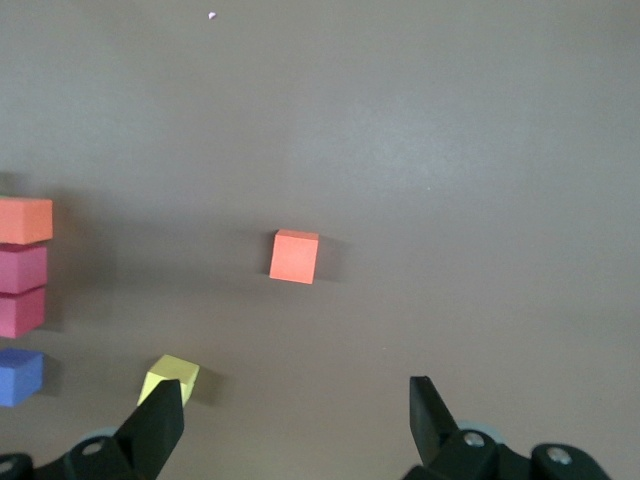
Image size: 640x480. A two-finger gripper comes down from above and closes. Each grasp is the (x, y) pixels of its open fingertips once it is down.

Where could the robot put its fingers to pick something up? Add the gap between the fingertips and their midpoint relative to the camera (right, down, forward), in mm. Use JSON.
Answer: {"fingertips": [[268, 250], [322, 259]], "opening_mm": 80, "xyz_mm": [-38, 19, 561]}

